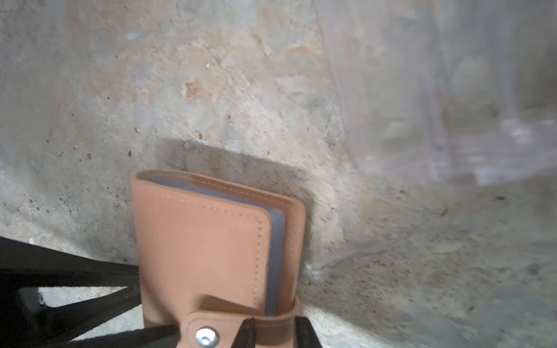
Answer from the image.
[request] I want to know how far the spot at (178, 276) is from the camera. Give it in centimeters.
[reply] 11.4 centimeters
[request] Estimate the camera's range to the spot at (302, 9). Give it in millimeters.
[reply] 91 millimeters
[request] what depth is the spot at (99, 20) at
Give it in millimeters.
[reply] 128 millimeters
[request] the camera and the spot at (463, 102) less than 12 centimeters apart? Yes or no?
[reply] yes
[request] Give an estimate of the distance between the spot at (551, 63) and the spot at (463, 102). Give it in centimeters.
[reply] 2.0 centimeters
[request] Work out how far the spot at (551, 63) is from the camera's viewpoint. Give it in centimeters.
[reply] 6.9 centimeters
